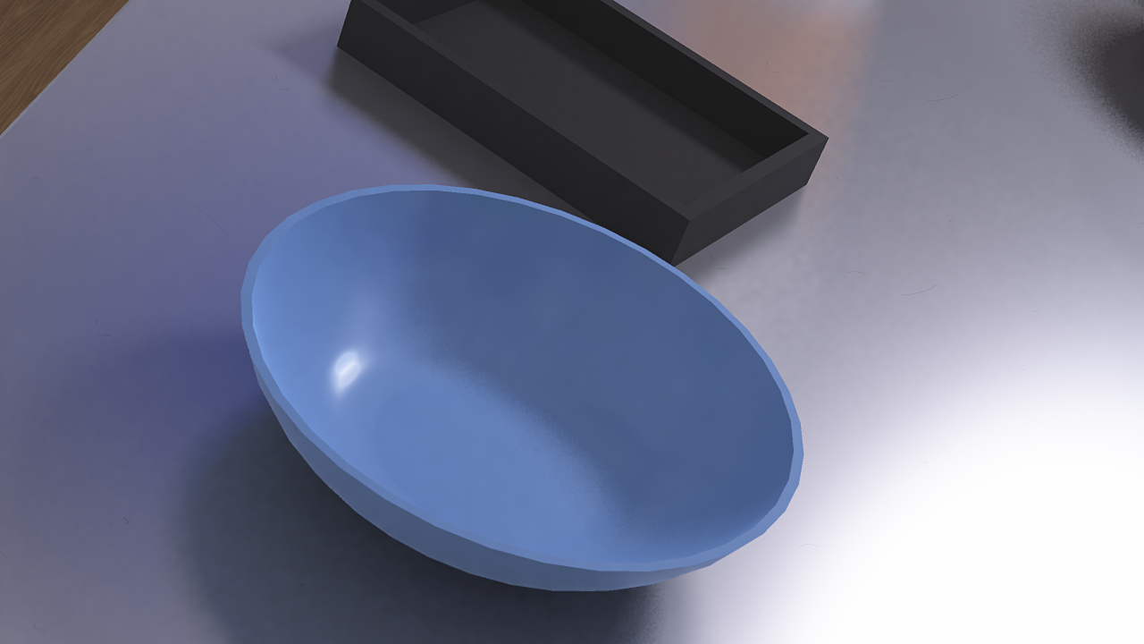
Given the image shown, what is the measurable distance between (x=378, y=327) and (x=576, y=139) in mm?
135

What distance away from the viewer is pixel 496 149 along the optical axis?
29.13 inches

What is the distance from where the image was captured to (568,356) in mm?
640

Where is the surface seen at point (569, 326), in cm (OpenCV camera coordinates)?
(-0.1, 0.1, 64.3)

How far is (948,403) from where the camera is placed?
0.711 metres

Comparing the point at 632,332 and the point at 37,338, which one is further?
the point at 632,332

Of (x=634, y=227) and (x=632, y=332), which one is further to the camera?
(x=634, y=227)

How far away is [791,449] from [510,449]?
8.0 cm

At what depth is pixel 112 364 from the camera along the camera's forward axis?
1.915ft

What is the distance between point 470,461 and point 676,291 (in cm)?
8.8

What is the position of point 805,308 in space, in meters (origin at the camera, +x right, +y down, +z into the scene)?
(0.080, -0.005, 0.729)

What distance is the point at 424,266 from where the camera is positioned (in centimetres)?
63.3

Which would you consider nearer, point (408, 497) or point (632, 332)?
point (408, 497)

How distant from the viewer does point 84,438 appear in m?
0.557

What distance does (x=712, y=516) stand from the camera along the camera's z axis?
587 mm

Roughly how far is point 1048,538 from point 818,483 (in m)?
0.079

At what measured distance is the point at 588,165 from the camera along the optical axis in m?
0.721
